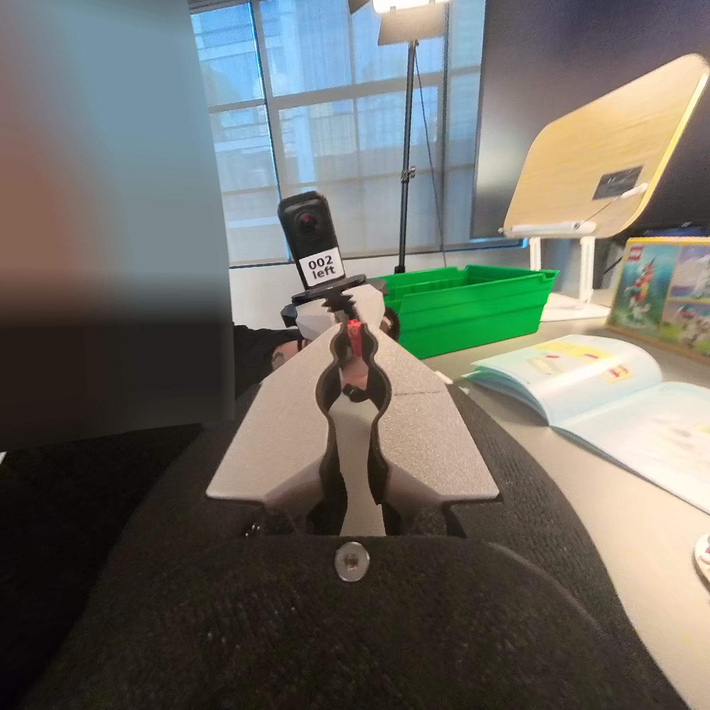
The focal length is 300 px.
- What is the distance between the camera and the wooden book stand at [607, 154] (m)?
- 0.503 m.
- How far away from the viewer does the green bin at [461, 307] sit (m)?
- 0.423 m.
- Find the depth of the open instruction booklet at [576, 384]. Measure in m.
- 0.301 m.
